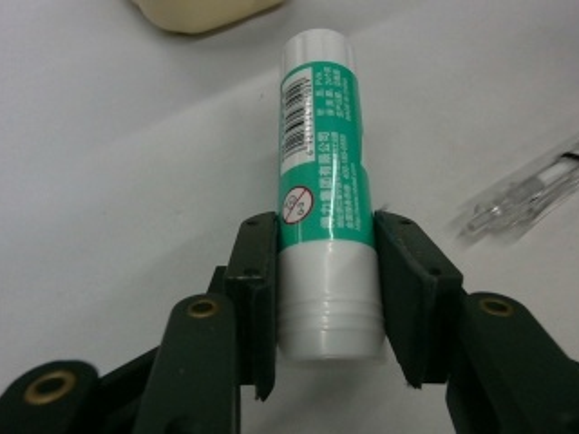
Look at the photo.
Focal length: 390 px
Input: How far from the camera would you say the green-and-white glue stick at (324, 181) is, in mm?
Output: around 86 mm
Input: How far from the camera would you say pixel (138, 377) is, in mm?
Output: around 65 mm
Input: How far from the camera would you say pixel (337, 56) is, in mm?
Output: around 104 mm
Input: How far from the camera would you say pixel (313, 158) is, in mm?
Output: around 88 mm
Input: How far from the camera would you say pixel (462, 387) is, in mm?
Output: around 65 mm
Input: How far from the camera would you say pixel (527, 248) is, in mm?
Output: around 145 mm
